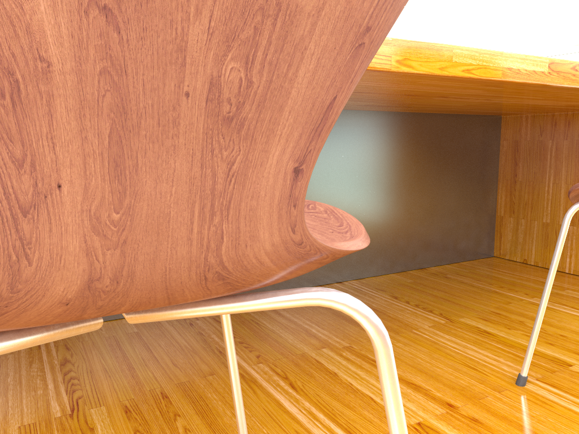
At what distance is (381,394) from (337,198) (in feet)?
2.59

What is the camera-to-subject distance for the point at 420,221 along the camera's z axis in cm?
179

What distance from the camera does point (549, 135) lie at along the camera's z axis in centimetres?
177

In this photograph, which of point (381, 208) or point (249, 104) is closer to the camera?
point (249, 104)

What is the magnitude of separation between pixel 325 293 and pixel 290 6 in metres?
0.17

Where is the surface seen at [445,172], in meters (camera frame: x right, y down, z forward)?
(0.57, -0.16, 1.83)

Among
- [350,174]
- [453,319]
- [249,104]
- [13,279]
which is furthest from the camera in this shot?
[350,174]

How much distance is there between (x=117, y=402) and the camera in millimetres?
889

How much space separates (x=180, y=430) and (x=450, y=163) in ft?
4.57

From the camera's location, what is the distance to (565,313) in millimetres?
1344

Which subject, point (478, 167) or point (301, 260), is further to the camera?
point (478, 167)

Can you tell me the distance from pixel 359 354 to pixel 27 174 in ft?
3.19

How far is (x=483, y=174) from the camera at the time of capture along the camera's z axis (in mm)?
1925

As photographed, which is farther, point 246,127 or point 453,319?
point 453,319

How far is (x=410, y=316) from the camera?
1.32 m

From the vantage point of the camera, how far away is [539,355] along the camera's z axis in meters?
1.08

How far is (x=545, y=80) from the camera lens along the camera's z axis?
913 mm

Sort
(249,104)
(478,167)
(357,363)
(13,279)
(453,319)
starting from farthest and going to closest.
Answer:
(478,167), (453,319), (357,363), (249,104), (13,279)

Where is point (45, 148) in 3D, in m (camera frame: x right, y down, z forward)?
(-0.10, -0.03, 0.21)

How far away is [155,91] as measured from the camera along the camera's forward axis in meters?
0.22

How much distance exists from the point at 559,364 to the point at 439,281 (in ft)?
2.07

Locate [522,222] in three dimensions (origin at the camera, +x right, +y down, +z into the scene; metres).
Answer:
(0.88, 0.02, 1.89)

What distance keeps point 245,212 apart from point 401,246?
5.13 feet
